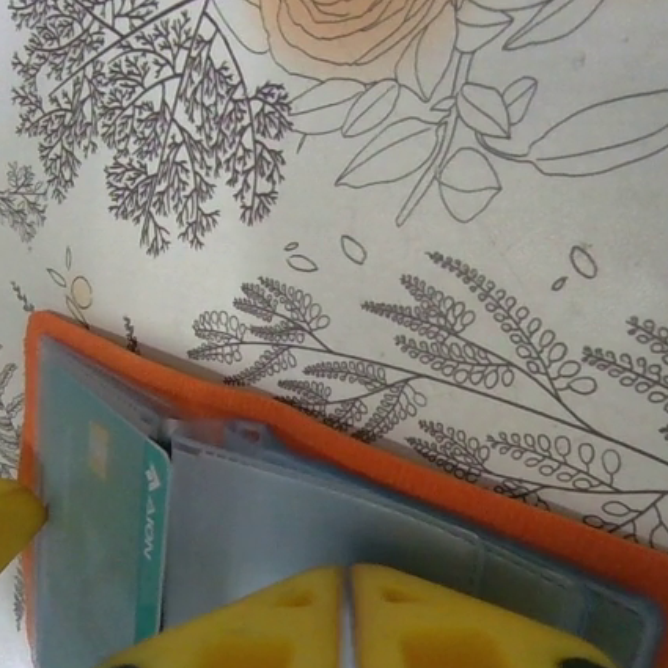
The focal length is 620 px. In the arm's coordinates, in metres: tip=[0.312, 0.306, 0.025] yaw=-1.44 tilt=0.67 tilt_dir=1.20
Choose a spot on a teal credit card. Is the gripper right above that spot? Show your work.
Teal credit card: at (104, 470)
Where the gripper would land: (386, 565)
Error right in the picture: about -0.057 m
Error up in the picture: about 0.011 m
Picture right, in the arm's axes = (cos(yaw), sin(yaw)) = (cos(-1.44), sin(-1.44)) = (0.130, -0.991)
Picture up, in the arm's axes = (-sin(yaw), cos(yaw)) = (0.991, 0.130)
Move = error right * picture right + error up * picture up = -0.057 * (0.130, -0.991) + 0.011 * (0.991, 0.130) = (0.003, 0.058) m
New position = tip + move = (0.312, 0.306) + (0.003, 0.058) = (0.315, 0.364) m
Length of the move = sqrt(0.003^2 + 0.058^2) = 0.058 m
Lined up (within 0.02 m)? 0.058 >= 0.02, so no
